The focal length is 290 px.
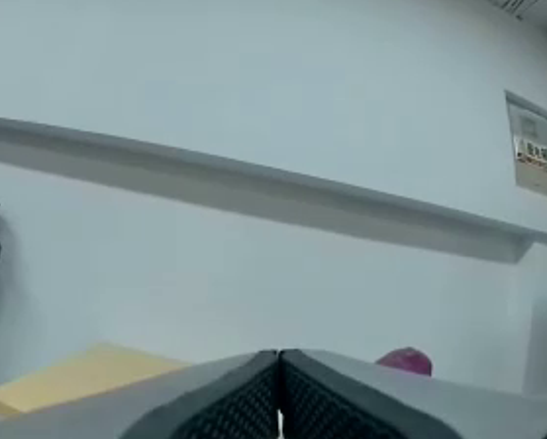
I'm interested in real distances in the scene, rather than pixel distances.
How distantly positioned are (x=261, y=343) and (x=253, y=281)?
0.823ft

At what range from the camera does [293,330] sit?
45.01 inches

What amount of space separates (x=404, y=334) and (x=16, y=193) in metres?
1.834

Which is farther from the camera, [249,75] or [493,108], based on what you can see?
[493,108]

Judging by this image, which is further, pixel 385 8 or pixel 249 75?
pixel 385 8

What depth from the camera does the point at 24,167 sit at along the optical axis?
109.4 centimetres

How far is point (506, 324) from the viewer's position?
4.201ft

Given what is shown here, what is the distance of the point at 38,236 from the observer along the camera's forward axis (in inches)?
41.76

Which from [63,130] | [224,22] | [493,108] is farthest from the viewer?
[493,108]

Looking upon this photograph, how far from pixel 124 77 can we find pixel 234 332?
1120 mm

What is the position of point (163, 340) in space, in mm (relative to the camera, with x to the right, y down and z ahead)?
(-425, 472, 1071)

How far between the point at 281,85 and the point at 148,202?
0.729m

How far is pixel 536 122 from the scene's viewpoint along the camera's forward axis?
137.9cm

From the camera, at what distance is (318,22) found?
4.047 feet

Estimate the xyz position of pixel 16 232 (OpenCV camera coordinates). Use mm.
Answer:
(-1113, 64, 1048)

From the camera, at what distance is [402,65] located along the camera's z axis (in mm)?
1258

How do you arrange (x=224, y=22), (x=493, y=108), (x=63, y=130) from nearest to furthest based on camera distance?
(x=63, y=130)
(x=224, y=22)
(x=493, y=108)

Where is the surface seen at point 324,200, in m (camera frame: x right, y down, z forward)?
(0.219, -0.080, 1.257)

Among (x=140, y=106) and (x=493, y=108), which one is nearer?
(x=140, y=106)

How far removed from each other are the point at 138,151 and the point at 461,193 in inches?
55.34

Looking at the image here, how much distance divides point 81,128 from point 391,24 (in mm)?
1540

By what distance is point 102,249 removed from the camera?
3.595ft

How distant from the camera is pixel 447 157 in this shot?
119.8 centimetres
